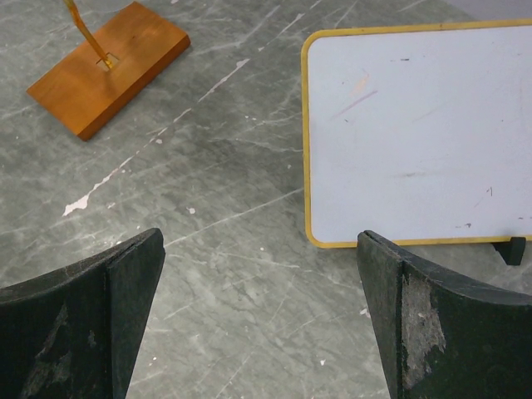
Is the board located at column 418, row 110 positioned to the left or right of the gripper in this frame?
[a] left
[b] right
[b] right

How far forward of the tool tip is the board located at column 418, row 110, along the tool axis?
[a] 35.1 cm
[b] 17.7 cm
[c] 12.6 cm
[d] 25.0 cm
[b] 17.7 cm

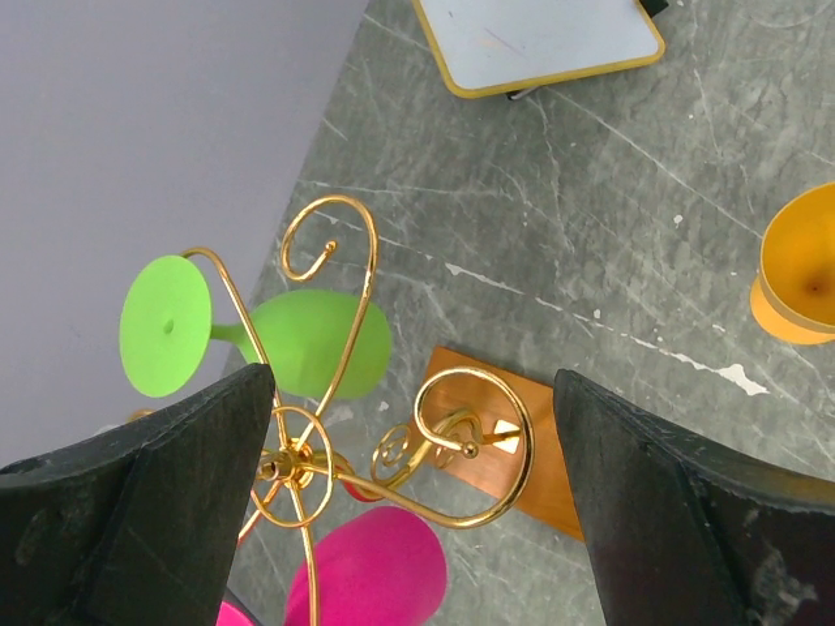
Is the pink cup located at column 381, row 561 positioned to the left or right of the gripper in this frame?
[a] right
[b] left
[b] left

